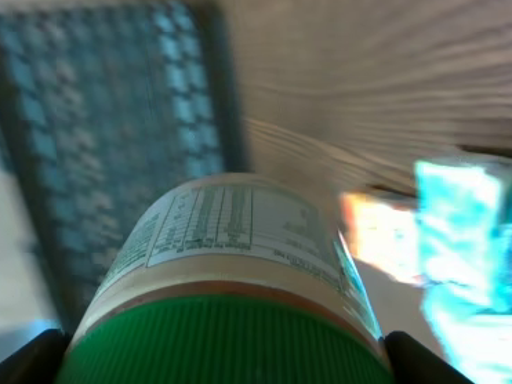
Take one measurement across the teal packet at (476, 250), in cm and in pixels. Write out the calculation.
Physical span ~ 7.8 cm
Opposite edges: (476, 154), (476, 304)
Span in pixels = 304 - 154 = 150 px
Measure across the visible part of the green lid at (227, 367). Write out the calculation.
Physical span ~ 5.3 cm
Opposite edges: (62, 367), (382, 367)
Span in pixels = 382 - 62 = 320 px
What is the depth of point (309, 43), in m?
0.369
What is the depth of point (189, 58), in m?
0.517
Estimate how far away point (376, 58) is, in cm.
29.8
